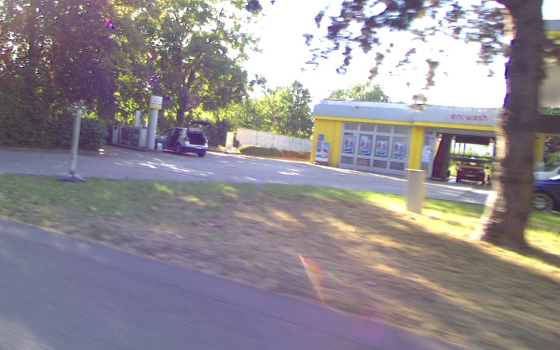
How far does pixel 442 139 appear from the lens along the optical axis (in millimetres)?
32587

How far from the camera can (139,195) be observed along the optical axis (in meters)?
9.86

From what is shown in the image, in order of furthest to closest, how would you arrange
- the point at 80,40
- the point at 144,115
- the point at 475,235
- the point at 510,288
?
the point at 144,115
the point at 80,40
the point at 475,235
the point at 510,288

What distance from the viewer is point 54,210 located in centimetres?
708

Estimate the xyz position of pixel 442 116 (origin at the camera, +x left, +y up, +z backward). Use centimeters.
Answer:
(-918, 326, -2995)

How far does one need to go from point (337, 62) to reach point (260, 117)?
41.1 m

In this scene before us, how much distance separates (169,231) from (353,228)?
347 centimetres

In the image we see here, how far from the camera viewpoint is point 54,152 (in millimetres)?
18385

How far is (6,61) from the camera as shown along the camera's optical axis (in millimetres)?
16817

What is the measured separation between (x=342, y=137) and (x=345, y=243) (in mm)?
25787

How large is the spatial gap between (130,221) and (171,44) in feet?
85.4

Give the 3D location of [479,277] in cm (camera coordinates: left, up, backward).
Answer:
(-248, -124, -677)

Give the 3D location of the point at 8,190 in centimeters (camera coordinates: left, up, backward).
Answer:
(491, -30, -831)

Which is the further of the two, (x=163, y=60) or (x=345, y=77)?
(x=163, y=60)

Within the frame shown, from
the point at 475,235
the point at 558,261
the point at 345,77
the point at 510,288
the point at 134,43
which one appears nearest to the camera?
the point at 510,288

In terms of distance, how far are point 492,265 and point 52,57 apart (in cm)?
1655

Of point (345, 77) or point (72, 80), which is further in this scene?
point (72, 80)

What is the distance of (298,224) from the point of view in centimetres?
880

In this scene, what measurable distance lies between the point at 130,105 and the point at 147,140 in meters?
8.87

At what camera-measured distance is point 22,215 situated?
6.59 m

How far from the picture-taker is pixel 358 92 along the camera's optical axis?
74836mm

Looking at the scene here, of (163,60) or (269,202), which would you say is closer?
(269,202)

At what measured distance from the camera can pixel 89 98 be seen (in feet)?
67.3
